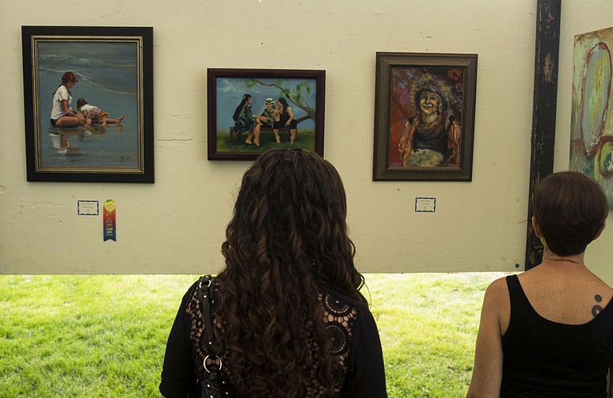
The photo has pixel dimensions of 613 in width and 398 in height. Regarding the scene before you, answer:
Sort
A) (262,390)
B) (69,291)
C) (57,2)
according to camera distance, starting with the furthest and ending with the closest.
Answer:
(69,291) → (57,2) → (262,390)

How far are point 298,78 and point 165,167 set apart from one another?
0.80 meters

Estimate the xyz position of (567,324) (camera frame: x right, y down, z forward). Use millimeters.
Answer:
(767, 370, 2150)

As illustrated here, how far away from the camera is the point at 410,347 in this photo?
6.86 metres

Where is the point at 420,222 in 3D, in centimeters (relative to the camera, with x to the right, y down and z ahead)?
(60, 12, 384)

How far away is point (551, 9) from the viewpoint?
3.74 meters

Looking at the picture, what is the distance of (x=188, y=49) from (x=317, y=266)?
2.12 metres

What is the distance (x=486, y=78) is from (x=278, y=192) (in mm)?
2312

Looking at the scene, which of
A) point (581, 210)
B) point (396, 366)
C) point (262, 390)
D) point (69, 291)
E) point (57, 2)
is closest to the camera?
point (262, 390)

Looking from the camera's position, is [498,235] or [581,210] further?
[498,235]

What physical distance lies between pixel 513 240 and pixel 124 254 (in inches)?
81.0

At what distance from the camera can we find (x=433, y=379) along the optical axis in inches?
240

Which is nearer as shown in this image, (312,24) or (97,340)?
(312,24)

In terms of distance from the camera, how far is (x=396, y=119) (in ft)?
12.3

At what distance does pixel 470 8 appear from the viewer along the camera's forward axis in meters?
3.72

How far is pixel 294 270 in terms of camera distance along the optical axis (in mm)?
1752

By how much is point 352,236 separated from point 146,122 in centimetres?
121

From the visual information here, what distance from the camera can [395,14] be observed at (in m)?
3.69

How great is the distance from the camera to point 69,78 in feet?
11.8

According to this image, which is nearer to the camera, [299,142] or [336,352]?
[336,352]

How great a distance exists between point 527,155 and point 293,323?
253cm

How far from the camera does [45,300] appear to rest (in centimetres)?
826

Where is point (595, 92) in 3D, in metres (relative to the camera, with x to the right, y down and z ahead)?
(1.32, -0.48, 3.39)
